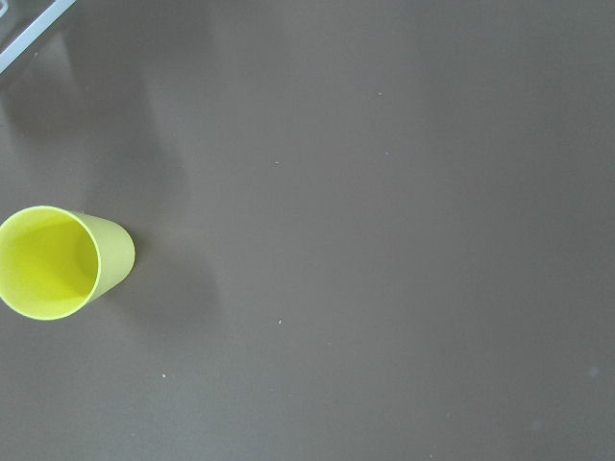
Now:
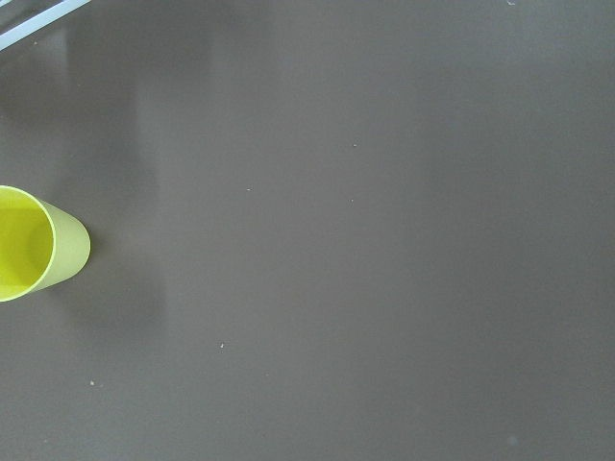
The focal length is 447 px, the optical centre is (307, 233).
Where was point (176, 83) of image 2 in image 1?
[182, 64]
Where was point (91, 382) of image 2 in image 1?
[163, 375]
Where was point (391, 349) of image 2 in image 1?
[451, 298]
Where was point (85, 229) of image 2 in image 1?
[125, 231]
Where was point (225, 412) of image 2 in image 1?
[294, 384]
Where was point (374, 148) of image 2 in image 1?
[400, 91]
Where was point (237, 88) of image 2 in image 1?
[245, 57]
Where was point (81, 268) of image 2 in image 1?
[130, 270]
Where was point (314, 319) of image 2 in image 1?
[367, 281]
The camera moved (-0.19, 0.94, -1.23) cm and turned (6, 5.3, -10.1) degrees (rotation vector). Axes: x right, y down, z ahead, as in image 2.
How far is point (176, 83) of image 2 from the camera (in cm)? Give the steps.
In image 1: (182, 64)
Lens distortion: small
Without the rotation = (182, 64) rotated by (-6, -5.3, 10.1) degrees = (169, 89)
Disparity in x = 169 − 176 = -7 px, too small to triangulate
Depth by eye ≈ 35.9 cm
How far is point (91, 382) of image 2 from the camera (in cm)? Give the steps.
In image 1: (163, 375)
Lens distortion: small
Without the rotation = (163, 375) rotated by (-6, -5.3, 10.1) degrees = (80, 401)
Disparity in y = 401 − 382 = 19 px
Pixels from centre = 401 − 233 = 168 px
Depth = (focal length × move down − pixels from centre × move ahead) / disparity = (447 × 0.94 − 168 × (-1.23)) / 19 = (420.18 − (-206.64)) / 19 = 626.82 / 19 = 33.0 cm
